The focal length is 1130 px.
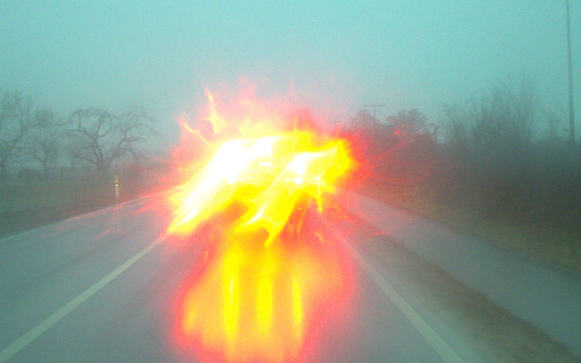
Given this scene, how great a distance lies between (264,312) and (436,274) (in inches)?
232

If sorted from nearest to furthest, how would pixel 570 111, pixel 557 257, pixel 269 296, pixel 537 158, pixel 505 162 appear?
pixel 557 257 < pixel 269 296 < pixel 570 111 < pixel 537 158 < pixel 505 162

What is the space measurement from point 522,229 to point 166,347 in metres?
18.0

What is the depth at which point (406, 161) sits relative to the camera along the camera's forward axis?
180 ft

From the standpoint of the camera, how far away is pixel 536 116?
29.7 metres

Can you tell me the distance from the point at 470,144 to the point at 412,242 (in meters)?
17.0

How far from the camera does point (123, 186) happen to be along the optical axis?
47.5m

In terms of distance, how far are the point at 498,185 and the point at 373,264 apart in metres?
16.7

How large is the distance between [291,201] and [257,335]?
103 inches

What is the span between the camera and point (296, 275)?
71.6ft

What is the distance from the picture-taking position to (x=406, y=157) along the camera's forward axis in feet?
180

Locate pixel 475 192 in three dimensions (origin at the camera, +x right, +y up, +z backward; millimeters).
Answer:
(6177, -381, -37944)

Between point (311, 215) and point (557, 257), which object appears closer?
point (557, 257)

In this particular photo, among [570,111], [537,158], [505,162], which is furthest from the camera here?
[505,162]

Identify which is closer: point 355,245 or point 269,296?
point 355,245

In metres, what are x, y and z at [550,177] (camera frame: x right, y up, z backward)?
(6.17, 0.11, -26.92)

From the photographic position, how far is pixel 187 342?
931 cm

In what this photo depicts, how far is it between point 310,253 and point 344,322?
11122 mm

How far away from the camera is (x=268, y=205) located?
21812mm

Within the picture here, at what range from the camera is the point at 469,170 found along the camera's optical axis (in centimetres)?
3826

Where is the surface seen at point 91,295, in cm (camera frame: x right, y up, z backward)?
(-220, -125, -1251)

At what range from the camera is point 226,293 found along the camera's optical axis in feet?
71.6

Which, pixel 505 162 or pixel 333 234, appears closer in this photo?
pixel 333 234
